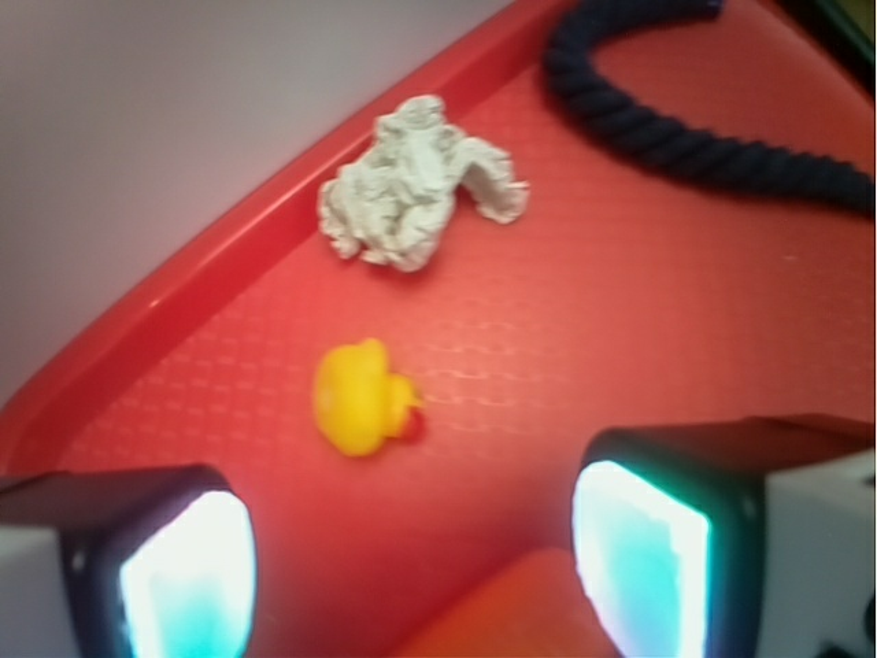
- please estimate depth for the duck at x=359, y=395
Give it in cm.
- It's roughly 12.2 cm from the lens.
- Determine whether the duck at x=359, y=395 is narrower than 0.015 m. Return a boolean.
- False
